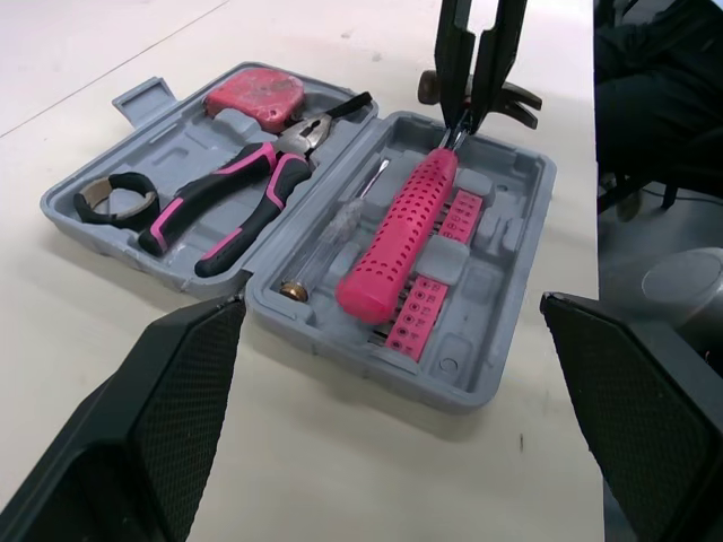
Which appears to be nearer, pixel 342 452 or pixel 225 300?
pixel 225 300

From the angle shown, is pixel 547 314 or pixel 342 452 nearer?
pixel 547 314

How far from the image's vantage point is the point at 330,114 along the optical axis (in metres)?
0.321

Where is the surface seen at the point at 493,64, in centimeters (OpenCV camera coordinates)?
(6.6, -10.6, 22.2)

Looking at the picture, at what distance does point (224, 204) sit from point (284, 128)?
0.283ft

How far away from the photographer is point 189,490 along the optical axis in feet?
0.238

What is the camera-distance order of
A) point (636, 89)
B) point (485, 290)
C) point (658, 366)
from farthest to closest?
1. point (636, 89)
2. point (485, 290)
3. point (658, 366)

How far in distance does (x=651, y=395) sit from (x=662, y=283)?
0.342m

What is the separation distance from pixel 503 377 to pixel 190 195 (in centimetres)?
18.8

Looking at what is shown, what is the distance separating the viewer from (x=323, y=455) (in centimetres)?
17.9

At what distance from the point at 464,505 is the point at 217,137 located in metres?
0.256

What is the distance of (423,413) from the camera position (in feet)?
0.630

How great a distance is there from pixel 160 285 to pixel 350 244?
0.100 m

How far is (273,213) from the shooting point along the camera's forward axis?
0.247 metres

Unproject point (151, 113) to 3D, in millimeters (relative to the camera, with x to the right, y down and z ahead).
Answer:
(-137, -105, 285)

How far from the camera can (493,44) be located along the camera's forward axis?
21.7 centimetres

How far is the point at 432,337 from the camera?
0.677 feet

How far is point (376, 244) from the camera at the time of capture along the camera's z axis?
0.188m

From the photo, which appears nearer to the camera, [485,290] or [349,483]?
[349,483]

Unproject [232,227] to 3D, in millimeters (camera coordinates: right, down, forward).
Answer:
(-72, -26, 245)

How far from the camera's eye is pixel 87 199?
0.245 meters

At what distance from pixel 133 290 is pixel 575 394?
210 millimetres

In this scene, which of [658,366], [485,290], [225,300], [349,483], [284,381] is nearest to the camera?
[658,366]
